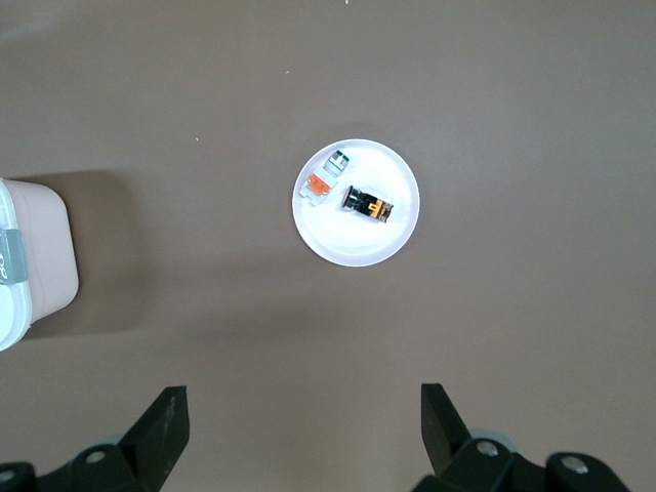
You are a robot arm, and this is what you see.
(1) From this vantage point, how far off is the orange switch @ x=320, y=185?
Solution: Approximately 56.6 centimetres.
(2) What's the z-distance of the white box @ x=37, y=257 from the camera?
Solution: It's 52.9 centimetres away.
(3) Could you estimate how far the white plate @ x=349, y=240 is from the camera?
Solution: 60.1 centimetres or so.
(4) Need depth of the surface at x=576, y=46 from the camera.
Solution: 55.3 centimetres from the camera.
(5) Find the depth of the surface at x=36, y=176.
Solution: I'd estimate 61.6 centimetres.
(6) How much is the distance from the white box @ x=37, y=257 to the white plate @ x=349, y=240?
Solution: Around 42.9 centimetres.
(7) What's the range from the camera to the surface at x=111, y=39?
Solution: 58.6 centimetres.
(8) What's the camera's distance to the surface at x=276, y=23?
Solution: I'd estimate 57.1 centimetres.
